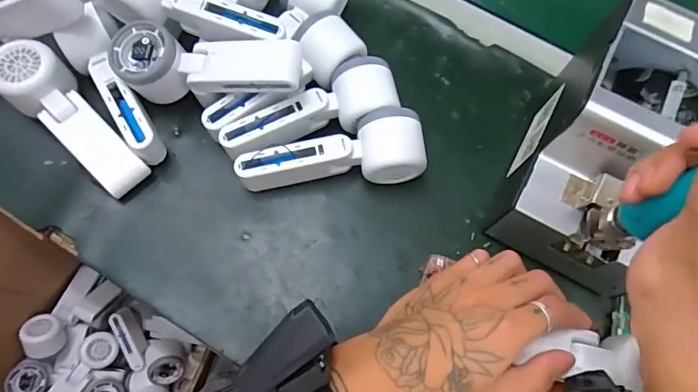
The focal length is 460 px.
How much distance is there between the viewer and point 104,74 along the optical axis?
0.409 m

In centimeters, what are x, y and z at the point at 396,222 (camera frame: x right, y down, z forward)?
(4.4, 2.5, 42.7)

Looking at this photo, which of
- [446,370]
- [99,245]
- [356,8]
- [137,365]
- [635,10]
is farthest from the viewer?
[137,365]

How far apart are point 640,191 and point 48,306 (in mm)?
860

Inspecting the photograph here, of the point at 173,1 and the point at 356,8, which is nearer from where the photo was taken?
the point at 173,1

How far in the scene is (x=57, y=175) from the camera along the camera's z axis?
16.70 inches

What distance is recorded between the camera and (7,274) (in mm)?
655

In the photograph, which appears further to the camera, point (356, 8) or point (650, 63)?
point (356, 8)

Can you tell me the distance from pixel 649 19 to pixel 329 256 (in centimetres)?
30.9

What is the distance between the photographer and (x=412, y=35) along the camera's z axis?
0.492 meters

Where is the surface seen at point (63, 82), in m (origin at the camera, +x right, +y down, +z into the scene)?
(-0.258, -0.102, 0.413)

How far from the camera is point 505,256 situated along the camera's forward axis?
342mm

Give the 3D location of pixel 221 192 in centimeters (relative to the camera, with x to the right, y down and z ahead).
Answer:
(-12.0, -0.3, 43.2)

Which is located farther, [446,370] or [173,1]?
[173,1]

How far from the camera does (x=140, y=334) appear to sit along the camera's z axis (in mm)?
775

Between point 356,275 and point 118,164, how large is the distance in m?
0.233

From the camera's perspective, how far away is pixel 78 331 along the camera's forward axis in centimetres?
78.8

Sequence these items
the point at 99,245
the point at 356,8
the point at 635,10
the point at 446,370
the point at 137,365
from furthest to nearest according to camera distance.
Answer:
the point at 137,365 → the point at 356,8 → the point at 99,245 → the point at 635,10 → the point at 446,370

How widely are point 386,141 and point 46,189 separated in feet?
1.021

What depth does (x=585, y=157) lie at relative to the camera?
1.223 ft

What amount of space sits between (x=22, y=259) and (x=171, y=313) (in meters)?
0.430

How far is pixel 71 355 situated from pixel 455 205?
27.96 inches

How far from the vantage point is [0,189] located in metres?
0.416
